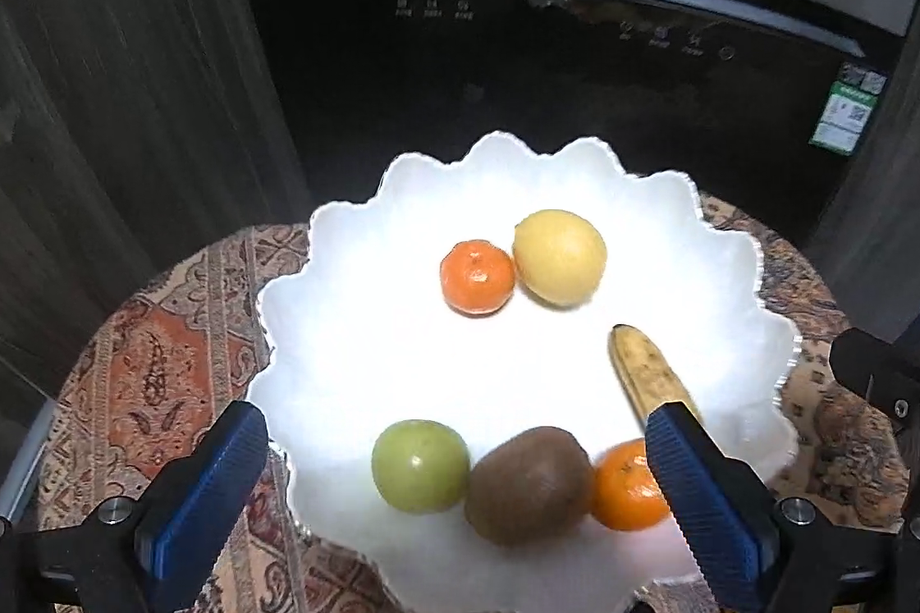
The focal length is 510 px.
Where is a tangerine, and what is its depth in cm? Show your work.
Location: (477, 277)
Edges: (477, 240), (477, 317)
Size in the image = 317 - 240 = 77 px
Real size ≈ 4.7 cm
Depth = focal length * real size / size in the image = 510 * 4.7 / 77 = 31.1 cm
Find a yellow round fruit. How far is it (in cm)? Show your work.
Location: (559, 257)
Edges: (559, 209), (559, 308)
Size in the image = 308 - 209 = 99 px
Real size ≈ 6.1 cm
Depth = focal length * real size / size in the image = 510 * 6.1 / 99 = 31.4 cm
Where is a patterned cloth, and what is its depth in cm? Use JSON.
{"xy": [150, 368], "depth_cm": 31.4}
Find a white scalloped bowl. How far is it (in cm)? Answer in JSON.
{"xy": [315, 236], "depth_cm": 29.3}
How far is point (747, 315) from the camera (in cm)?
25.4
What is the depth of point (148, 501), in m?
0.070
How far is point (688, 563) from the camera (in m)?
0.176
